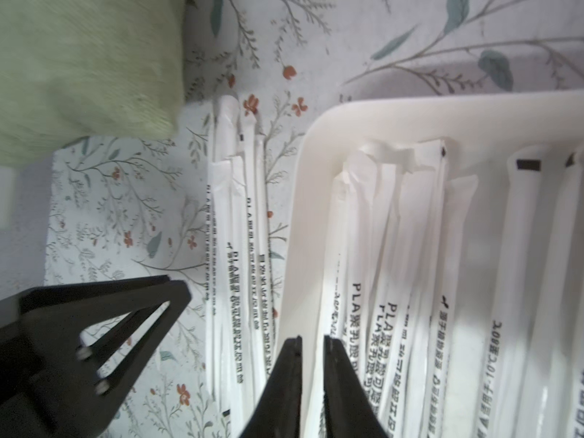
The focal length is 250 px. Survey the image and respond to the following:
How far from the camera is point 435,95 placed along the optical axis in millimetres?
125

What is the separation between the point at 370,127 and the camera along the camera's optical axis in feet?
0.394

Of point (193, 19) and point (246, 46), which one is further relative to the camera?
point (193, 19)

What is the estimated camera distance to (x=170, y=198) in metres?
0.253

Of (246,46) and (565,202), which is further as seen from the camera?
(246,46)

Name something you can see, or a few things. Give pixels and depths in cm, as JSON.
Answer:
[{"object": "square green fabric pillow", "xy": [59, 75], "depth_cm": 13.5}]

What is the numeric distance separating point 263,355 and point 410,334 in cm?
10.9

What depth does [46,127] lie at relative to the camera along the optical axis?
0.199 m

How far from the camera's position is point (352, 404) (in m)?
0.064

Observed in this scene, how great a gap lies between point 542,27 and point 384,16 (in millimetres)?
77

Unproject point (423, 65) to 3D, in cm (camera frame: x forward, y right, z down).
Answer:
(12.8, 7.3, -7.9)

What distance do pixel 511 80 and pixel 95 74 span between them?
0.205m

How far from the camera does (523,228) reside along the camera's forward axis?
0.337ft

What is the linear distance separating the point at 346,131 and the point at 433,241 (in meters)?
0.069

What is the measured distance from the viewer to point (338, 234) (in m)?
0.147

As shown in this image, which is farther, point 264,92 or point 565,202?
point 264,92

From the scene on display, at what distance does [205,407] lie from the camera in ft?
0.744

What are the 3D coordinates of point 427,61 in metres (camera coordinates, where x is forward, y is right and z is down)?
(0.127, 0.075, -0.081)
